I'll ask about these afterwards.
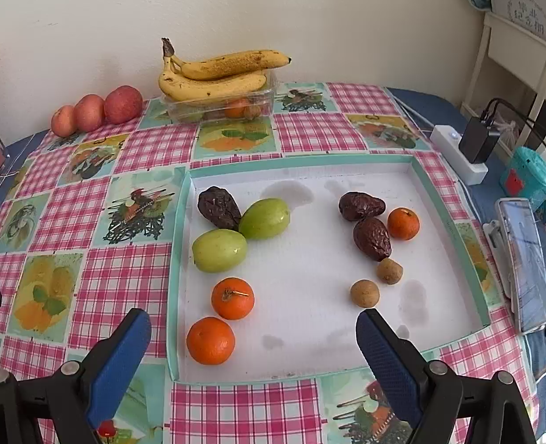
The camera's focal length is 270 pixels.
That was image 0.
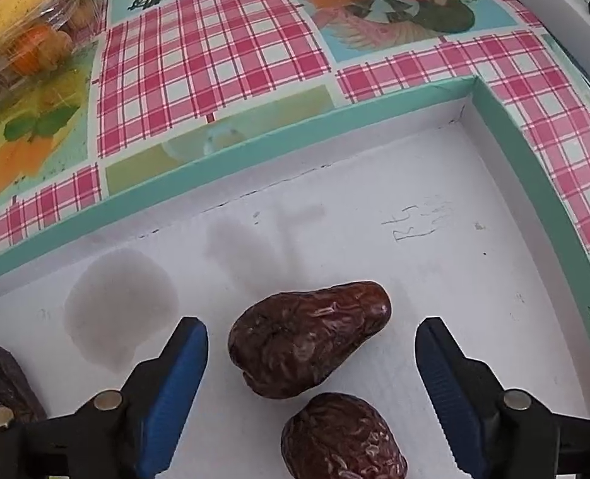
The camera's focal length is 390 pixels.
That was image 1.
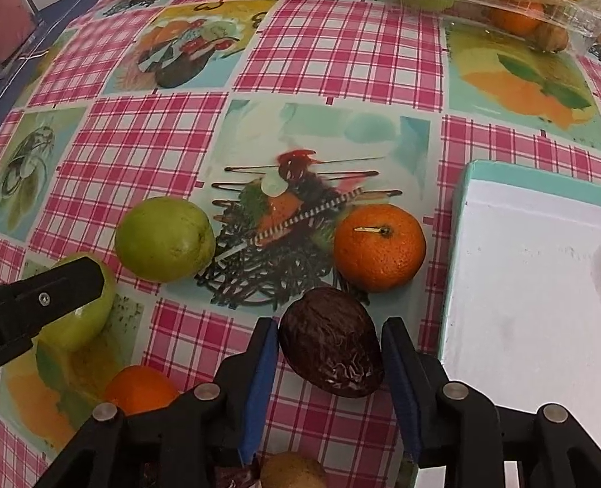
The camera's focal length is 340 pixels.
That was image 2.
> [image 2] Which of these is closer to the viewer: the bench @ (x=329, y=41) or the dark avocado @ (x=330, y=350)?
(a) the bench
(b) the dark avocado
b
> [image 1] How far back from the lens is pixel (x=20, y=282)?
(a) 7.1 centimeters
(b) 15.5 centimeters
b
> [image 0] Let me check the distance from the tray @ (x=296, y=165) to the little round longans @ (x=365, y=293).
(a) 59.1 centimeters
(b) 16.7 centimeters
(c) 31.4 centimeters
b
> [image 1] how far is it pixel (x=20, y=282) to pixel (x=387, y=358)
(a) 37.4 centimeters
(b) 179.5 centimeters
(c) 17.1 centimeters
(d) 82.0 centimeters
c
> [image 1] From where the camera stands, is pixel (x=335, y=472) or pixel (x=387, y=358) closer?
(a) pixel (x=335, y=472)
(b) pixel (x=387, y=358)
a
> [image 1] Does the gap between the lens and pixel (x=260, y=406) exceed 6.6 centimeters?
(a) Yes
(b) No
a
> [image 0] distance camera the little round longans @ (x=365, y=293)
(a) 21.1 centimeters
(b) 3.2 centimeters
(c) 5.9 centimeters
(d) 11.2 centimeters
a
